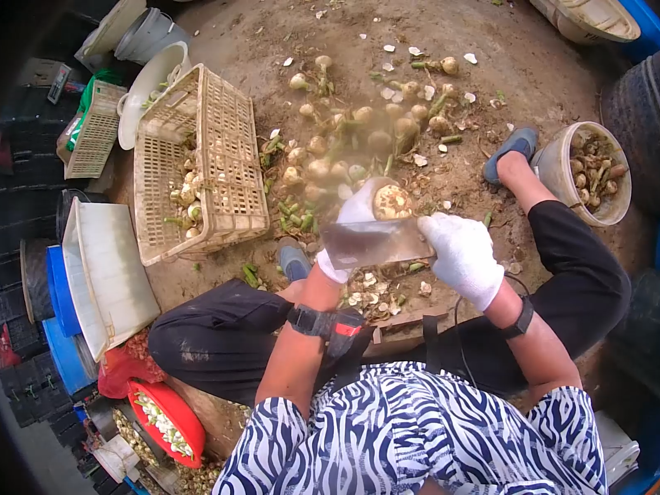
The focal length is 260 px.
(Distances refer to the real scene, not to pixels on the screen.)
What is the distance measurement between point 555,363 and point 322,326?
13.32 inches

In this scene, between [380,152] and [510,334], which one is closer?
[510,334]

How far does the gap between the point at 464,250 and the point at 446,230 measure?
0.101ft

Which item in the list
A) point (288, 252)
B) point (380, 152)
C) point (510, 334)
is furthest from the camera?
point (288, 252)

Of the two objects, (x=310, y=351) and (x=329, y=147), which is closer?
(x=310, y=351)

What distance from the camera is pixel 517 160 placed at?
1.569 feet

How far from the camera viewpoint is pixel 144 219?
633 millimetres

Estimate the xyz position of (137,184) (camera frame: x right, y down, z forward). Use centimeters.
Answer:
(-61.1, -20.5, 61.3)

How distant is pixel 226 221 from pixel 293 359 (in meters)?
0.397

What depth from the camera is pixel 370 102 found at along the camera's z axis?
0.648 m

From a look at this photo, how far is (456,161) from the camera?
0.605 m

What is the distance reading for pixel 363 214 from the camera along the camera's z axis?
320mm

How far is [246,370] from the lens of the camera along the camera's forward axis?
1.227 ft

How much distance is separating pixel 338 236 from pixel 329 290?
0.085m

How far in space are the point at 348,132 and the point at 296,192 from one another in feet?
0.761

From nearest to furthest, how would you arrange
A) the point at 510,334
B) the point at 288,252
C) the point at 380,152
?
the point at 510,334, the point at 380,152, the point at 288,252

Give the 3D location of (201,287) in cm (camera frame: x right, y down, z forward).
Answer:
(-50.7, 14.8, 89.8)

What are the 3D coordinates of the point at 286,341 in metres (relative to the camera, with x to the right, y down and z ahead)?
(-0.060, 0.125, 0.323)

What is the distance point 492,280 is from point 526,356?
12.9 centimetres

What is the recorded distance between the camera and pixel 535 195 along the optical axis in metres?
0.433

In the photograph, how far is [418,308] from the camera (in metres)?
0.659

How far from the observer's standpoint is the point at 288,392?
31.0cm
